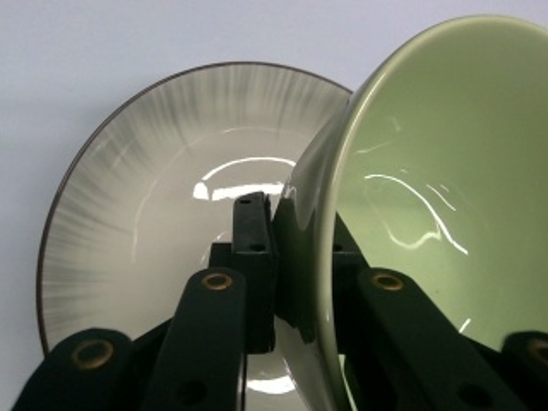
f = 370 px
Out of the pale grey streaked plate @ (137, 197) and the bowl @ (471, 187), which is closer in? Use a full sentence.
In the comparison between the pale grey streaked plate @ (137, 197) and the bowl @ (471, 187), the closer to the camera is the bowl.
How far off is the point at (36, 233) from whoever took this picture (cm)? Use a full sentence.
In camera coordinates, the point at (36, 233) has a depth of 14.3 centimeters.
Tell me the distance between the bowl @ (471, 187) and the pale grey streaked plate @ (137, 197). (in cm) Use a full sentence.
From the bowl @ (471, 187) to the pale grey streaked plate @ (137, 197) it is 12.4 centimeters.
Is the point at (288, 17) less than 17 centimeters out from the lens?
No.
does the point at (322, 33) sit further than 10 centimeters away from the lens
Yes.
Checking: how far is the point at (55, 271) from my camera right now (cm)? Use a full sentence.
By my estimate, the point at (55, 271) is 11.8 centimeters from the camera.
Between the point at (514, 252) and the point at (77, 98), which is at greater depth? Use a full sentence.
Ranking the point at (514, 252) and the point at (77, 98) by depth, the farther comes out as the point at (77, 98).
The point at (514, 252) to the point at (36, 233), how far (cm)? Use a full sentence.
The 3D distance between the point at (514, 252) and the point at (36, 233) comes to 17.2 centimeters.
